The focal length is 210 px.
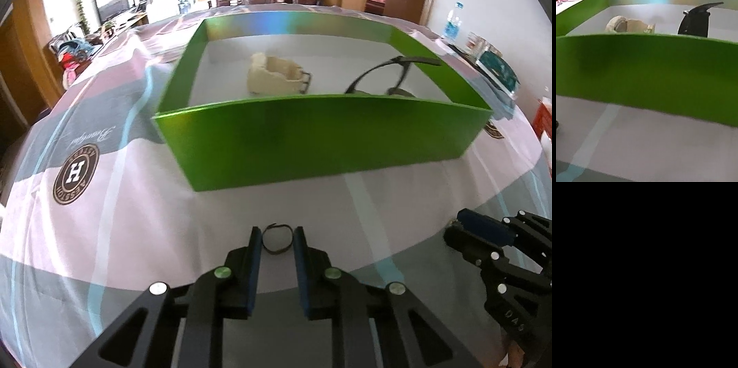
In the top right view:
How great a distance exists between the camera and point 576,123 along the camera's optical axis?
188mm

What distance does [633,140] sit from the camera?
0.16 metres

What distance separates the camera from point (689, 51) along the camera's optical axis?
133 millimetres

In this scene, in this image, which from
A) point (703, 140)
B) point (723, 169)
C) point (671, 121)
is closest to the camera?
point (723, 169)

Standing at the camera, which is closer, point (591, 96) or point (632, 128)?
point (632, 128)

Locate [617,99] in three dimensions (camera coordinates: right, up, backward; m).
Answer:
(-0.027, -0.007, -0.193)

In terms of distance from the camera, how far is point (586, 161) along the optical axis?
15.3 centimetres

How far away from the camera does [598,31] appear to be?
13.68 inches

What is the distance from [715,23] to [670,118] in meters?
0.20

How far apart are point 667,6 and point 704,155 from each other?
0.26 metres

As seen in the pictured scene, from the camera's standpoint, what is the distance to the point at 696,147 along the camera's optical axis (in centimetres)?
14.8

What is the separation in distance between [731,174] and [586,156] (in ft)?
0.37

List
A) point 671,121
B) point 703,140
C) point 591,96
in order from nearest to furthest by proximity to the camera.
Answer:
point 703,140
point 671,121
point 591,96

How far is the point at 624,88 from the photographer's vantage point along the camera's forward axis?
180mm

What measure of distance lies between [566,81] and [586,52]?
0.171 ft

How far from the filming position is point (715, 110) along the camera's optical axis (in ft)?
0.51

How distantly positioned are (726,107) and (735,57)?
44mm

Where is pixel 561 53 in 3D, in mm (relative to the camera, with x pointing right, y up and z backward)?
(-78, 37, -180)

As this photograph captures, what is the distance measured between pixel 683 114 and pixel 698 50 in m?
0.06

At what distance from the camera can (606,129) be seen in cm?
17.7

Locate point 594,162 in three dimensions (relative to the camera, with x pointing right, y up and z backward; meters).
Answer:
(-0.041, -0.053, -0.151)

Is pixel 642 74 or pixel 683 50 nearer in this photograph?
pixel 683 50

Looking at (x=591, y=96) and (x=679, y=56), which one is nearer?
(x=679, y=56)
